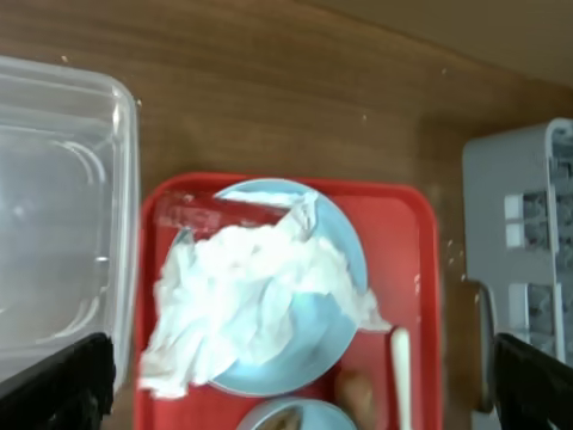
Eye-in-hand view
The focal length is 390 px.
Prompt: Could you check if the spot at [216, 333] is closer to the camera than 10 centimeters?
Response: no

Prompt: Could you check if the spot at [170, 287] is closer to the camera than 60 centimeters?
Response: yes

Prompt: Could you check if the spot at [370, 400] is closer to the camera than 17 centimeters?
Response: no

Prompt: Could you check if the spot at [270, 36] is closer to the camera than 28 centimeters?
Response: no

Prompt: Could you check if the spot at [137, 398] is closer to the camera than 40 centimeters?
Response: yes

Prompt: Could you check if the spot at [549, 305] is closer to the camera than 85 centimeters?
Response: yes

